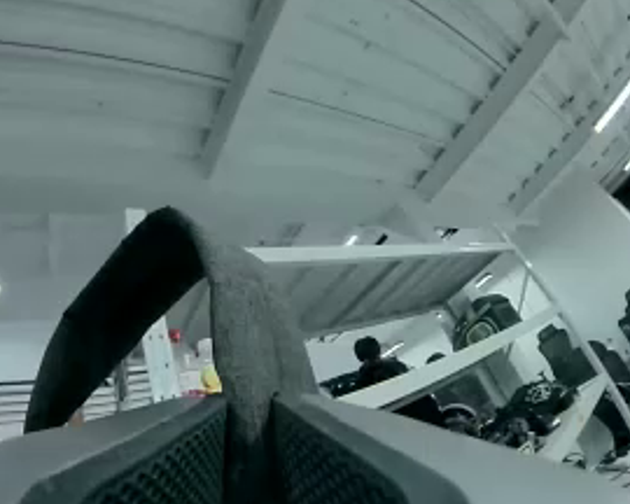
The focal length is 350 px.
[request] Please verify whether the lens is less than 6 metres from pixel (17, 318).
[reply] Yes.
[request] Please verify whether the lens is less than 1 metre from pixel (346, 136).
[reply] No.
[request] Please verify whether the lens is less than 0.6 metres from pixel (8, 171).
[reply] No.
[request] Please verify whether the lens is less than 6 metres from pixel (404, 164).
[reply] Yes.
[request] Please verify whether the lens is less than 2.8 metres from pixel (544, 220).
[reply] No.
[request] Please verify whether the lens is less than 0.5 metres from pixel (351, 257).
[reply] No.
[request] Quick one: depth of pixel (428, 227)?
[reply] About 2.78 metres.
[request] Distance, pixel (8, 171) to pixel (428, 227)?
[reply] About 2.73 metres.
